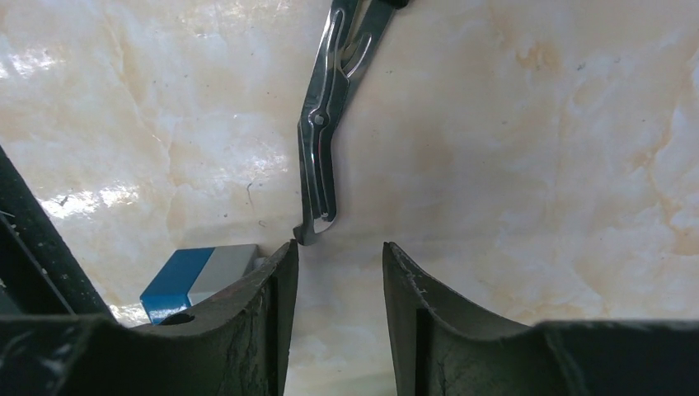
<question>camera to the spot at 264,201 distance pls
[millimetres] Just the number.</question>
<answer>150</answer>
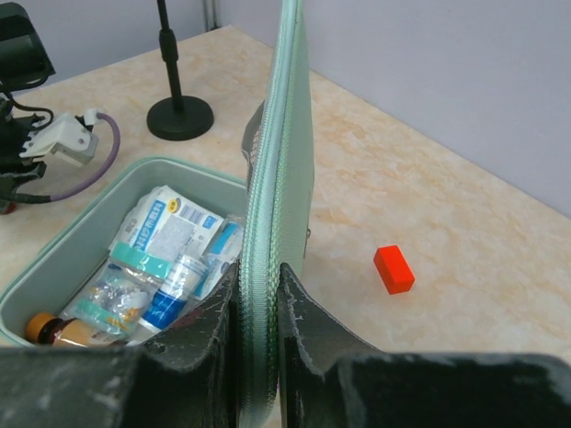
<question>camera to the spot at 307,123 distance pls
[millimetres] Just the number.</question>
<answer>199</answer>
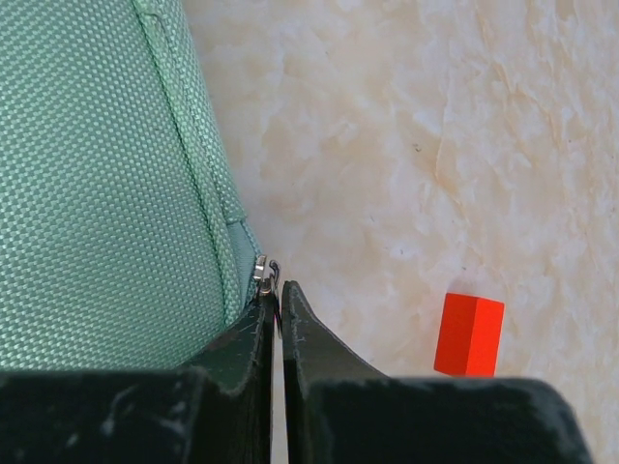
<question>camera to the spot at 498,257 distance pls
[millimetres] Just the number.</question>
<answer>298</answer>
